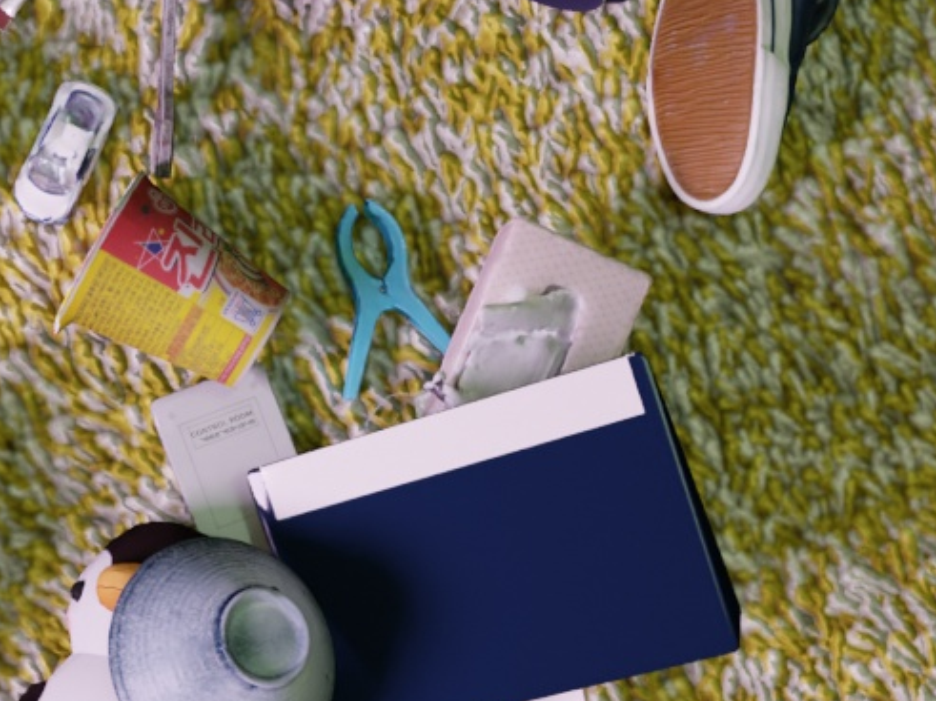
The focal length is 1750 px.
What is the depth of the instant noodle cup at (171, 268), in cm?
101.9
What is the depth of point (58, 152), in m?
1.034
